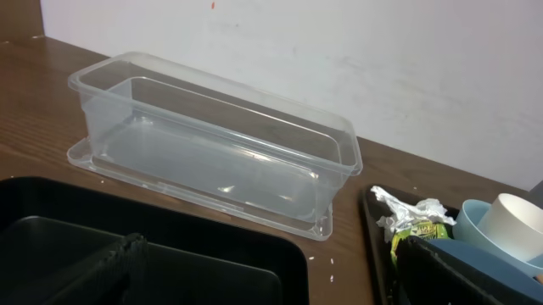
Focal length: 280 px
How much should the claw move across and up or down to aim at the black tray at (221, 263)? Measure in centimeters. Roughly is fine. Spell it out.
five centimetres left; fourteen centimetres down

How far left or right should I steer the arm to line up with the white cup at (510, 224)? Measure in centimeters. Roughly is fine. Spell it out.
twenty-nine centimetres right

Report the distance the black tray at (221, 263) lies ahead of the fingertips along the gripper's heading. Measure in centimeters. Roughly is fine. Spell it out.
twelve centimetres

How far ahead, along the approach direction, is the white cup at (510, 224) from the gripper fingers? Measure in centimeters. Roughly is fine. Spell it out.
nineteen centimetres

